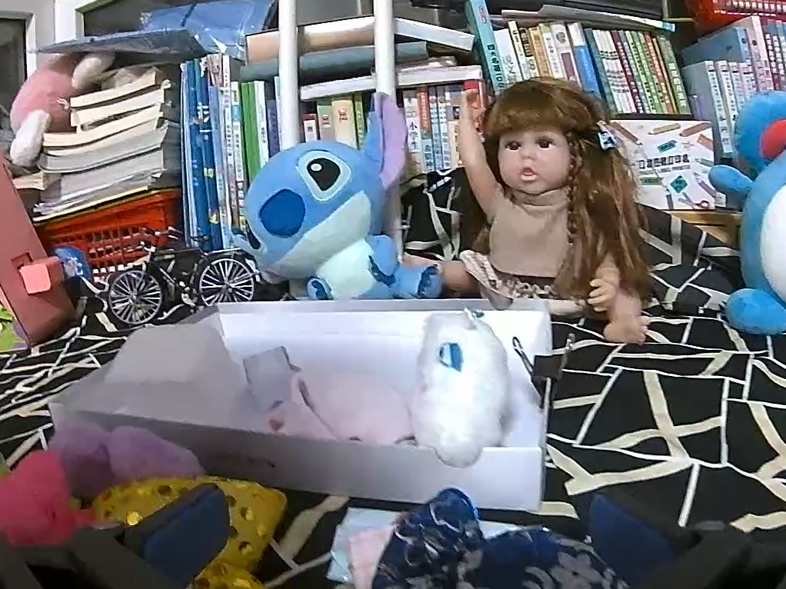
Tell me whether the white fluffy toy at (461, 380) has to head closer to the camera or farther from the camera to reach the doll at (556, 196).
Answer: farther
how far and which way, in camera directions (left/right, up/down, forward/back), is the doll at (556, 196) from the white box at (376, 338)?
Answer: 16 cm right, 13 cm up, 1 cm forward
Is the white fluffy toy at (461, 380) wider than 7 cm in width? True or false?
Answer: false
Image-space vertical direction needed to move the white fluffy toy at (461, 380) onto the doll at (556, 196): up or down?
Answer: up
